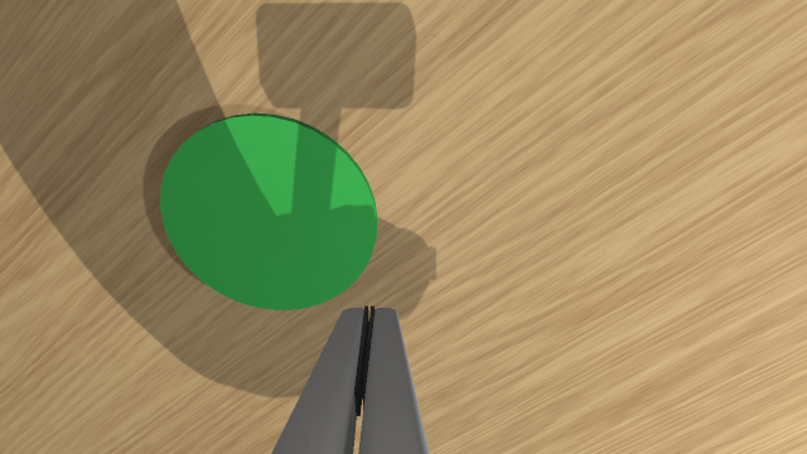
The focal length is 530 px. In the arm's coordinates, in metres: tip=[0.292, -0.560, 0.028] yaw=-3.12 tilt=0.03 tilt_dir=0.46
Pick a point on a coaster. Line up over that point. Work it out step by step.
Coaster: at (269, 211)
Where the gripper would land: (394, 155)
Error right in the image ≈ -0.056 m
Error up in the image ≈ -0.025 m
Image right, in the arm's axes = (cos(yaw), sin(yaw)) = (cos(-3.12), sin(-3.12)) = (-1.000, -0.022)
Image up, in the arm's axes = (-sin(yaw), cos(yaw)) = (0.022, -1.000)
Move = error right · image right + error up · image up = -0.056 · (-1.000, -0.022) + (-0.025) · (0.022, -1.000) = (0.055, 0.026) m
Target = tip + move = (0.292, -0.560) + (0.055, 0.026) = (0.347, -0.534) m
Distance to move = √(0.055² + 0.026²) = 0.061 m
Lined up to begin with (within 0.02 m)? 0.061 ≥ 0.02, so no
